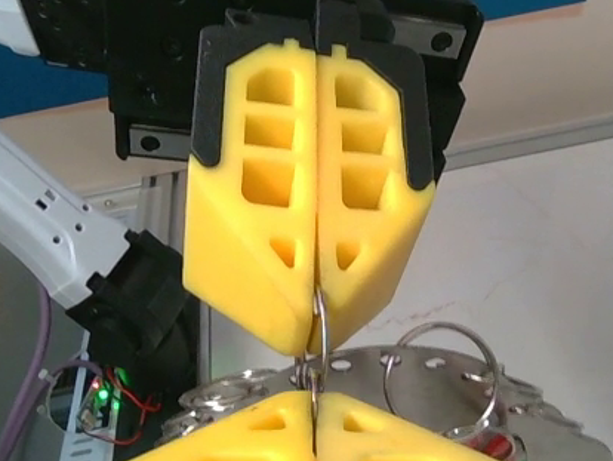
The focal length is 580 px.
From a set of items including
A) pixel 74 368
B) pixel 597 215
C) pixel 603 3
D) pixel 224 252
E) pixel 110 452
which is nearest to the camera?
pixel 224 252

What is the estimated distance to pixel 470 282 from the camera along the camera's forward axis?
562mm

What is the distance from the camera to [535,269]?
0.56m

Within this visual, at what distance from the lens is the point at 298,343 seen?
10.5cm

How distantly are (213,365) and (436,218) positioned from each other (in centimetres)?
28.2

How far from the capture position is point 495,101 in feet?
2.49

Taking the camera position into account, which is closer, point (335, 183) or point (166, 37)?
point (335, 183)

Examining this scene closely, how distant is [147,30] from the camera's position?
0.473ft

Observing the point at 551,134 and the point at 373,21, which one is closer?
the point at 373,21

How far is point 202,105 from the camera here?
0.379ft

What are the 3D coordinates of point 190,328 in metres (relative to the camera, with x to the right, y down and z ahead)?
(-0.103, 0.087, 0.520)

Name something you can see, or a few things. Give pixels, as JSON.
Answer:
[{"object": "keyring", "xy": [476, 399]}, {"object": "red tag", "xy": [508, 446]}]

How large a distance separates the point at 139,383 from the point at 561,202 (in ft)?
1.52

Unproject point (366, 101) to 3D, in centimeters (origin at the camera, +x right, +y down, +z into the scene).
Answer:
(1.3, -2.9, 13.0)

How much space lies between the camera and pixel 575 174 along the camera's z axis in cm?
65.3

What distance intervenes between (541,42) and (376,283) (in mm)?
701

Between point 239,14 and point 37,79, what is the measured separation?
1.985 ft

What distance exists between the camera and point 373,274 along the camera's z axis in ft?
0.36
